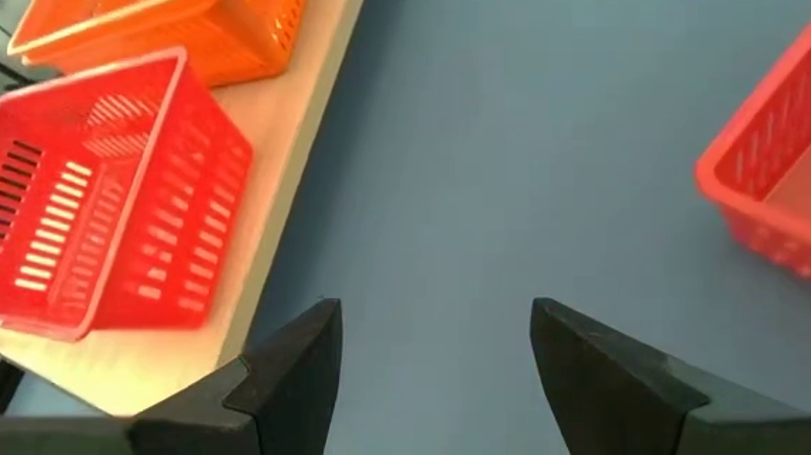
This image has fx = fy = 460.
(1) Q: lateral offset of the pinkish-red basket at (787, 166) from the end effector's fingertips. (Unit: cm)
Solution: Roughly 12.3 cm to the right.
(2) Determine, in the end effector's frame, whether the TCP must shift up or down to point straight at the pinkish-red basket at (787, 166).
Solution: You'd move up.
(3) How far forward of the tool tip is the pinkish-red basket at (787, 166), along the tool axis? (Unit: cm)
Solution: It's 5.7 cm.
